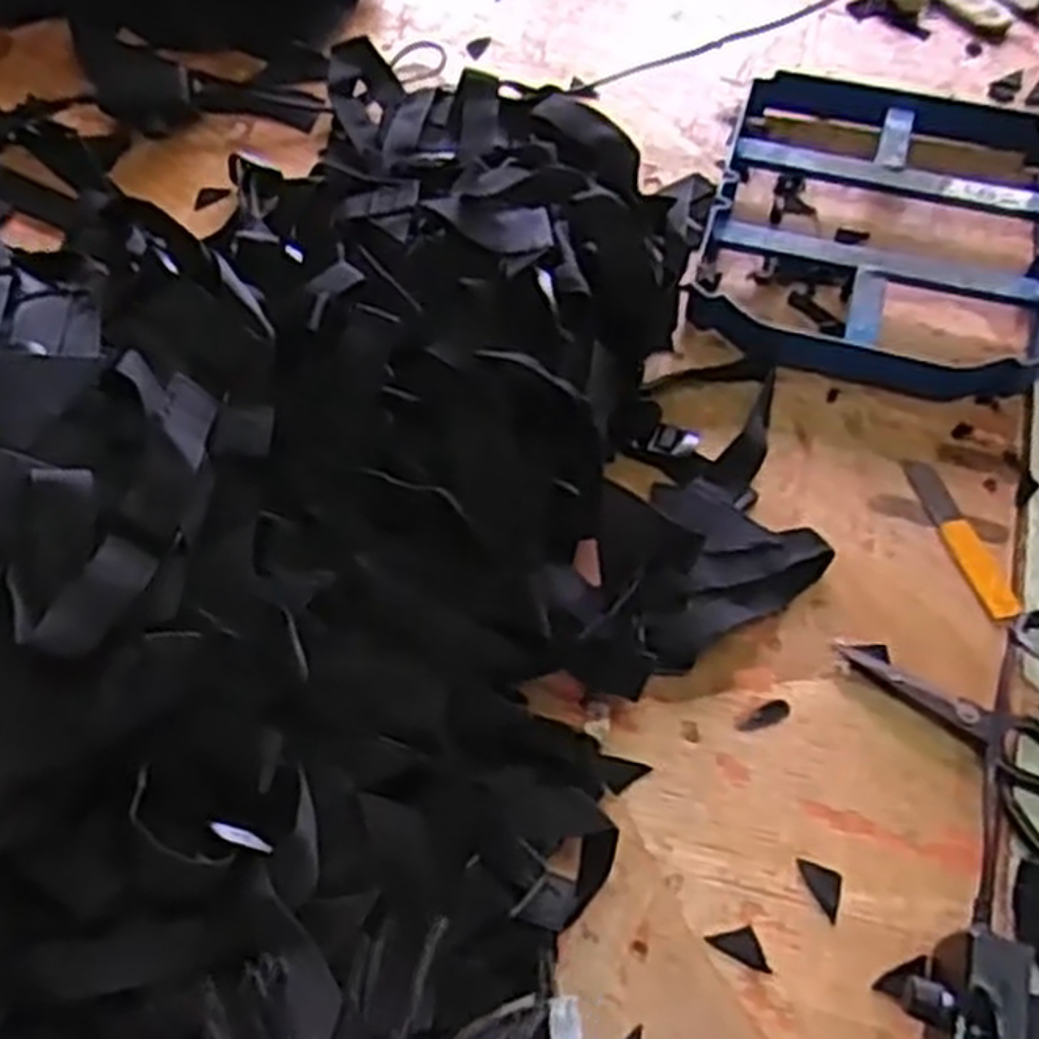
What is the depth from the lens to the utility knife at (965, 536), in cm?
62.1
